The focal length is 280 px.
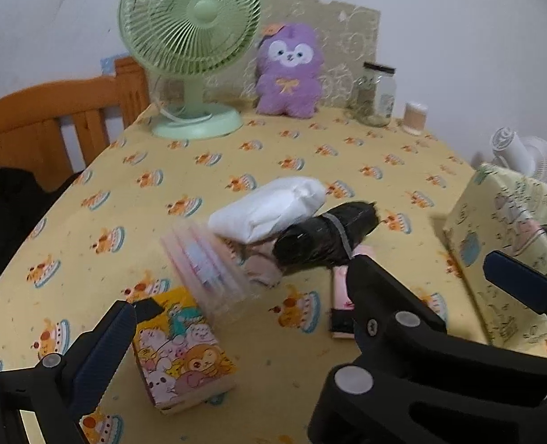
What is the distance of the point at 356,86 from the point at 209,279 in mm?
536

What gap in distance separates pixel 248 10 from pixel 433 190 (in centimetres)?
37.5

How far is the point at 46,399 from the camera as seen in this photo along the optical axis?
1.60 inches

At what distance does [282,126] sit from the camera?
49.3cm

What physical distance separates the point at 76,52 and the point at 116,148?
398 millimetres

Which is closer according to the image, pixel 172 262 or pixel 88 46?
pixel 172 262

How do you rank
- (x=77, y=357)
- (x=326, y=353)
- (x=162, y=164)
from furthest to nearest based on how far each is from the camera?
1. (x=162, y=164)
2. (x=326, y=353)
3. (x=77, y=357)

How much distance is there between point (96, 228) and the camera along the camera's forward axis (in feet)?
0.795

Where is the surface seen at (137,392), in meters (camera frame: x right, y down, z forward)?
(-0.081, 0.106, 0.130)

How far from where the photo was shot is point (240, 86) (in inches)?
23.54

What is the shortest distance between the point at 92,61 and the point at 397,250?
0.757 m

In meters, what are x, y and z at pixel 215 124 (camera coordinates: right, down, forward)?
(-0.097, -0.169, 0.445)

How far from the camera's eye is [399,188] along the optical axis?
34.8 centimetres

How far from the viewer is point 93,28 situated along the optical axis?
438mm

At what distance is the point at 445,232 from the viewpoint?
0.258m

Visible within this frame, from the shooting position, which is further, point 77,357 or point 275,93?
point 275,93

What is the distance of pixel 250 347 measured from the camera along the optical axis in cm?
16.7

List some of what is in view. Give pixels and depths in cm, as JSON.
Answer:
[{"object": "cartoon-printed tissue pack", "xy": [183, 354], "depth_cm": 13.4}]
